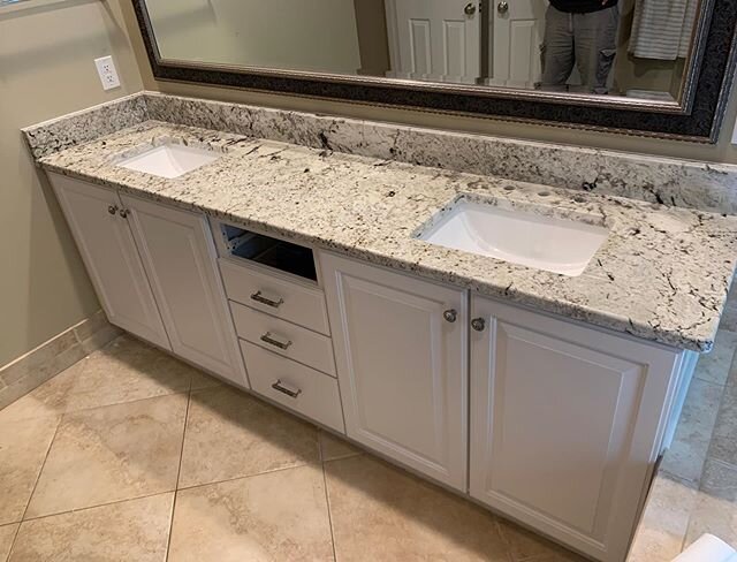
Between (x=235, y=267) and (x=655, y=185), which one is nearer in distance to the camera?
(x=655, y=185)

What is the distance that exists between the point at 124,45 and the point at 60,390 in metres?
1.33

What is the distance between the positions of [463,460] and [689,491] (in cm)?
54

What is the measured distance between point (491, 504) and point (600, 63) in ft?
3.67

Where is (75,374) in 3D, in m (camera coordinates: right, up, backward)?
(-1.16, -0.37, -2.36)

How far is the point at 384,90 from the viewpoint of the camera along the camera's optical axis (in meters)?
1.68

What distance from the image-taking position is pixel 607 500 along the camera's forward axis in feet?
4.27

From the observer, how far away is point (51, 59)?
6.60ft

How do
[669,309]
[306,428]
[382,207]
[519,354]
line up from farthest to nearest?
[306,428], [382,207], [519,354], [669,309]

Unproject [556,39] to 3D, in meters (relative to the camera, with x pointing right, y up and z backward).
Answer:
(0.43, 0.55, -1.36)

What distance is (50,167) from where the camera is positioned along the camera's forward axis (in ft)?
6.63

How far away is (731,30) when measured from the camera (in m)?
1.15

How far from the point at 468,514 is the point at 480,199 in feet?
2.92

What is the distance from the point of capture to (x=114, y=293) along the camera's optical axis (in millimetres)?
2264

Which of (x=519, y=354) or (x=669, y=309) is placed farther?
(x=519, y=354)

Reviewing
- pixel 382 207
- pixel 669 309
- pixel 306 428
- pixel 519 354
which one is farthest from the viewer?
pixel 306 428

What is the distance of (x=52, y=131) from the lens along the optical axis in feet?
6.77

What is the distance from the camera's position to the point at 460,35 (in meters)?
1.48

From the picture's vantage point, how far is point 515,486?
147cm

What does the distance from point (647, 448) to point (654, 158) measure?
0.64 m

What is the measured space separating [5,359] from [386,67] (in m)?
1.71

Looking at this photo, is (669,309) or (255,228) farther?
(255,228)

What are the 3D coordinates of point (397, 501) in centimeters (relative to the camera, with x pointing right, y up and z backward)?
(9, -65, -175)
